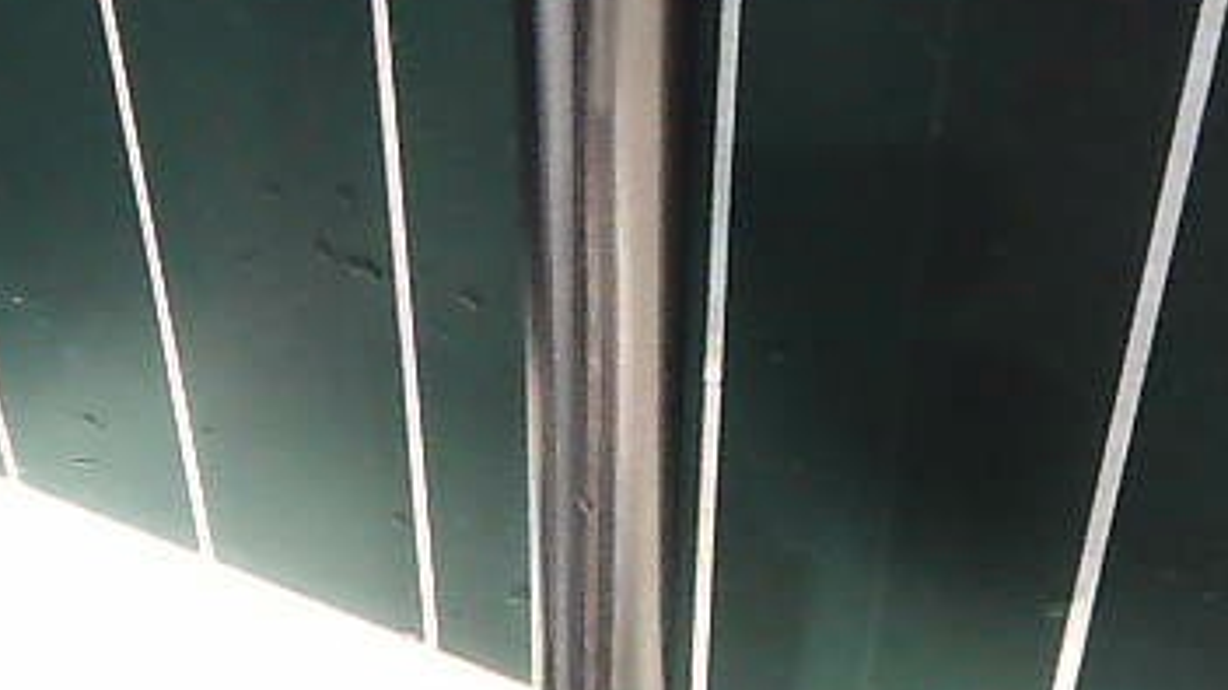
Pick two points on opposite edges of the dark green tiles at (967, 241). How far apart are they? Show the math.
Real size ≈ 7.1 cm
Opposite edges: (737, 201), (1137, 271)
Size in the image = √((1137 - 737)² + (271 - 201)²) = 406 px
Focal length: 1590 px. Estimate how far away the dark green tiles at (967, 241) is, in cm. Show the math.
Distance = focal length × real size / size in the image = 1590 × 7.1 / 406 = 27.8 cm
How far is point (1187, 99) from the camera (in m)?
0.25
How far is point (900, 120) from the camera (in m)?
0.27
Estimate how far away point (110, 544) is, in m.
0.47
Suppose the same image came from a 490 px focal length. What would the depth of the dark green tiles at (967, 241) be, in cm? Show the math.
Distance = focal length × real size / size in the image = 490 × 7.1 / 406 = 8.6 cm
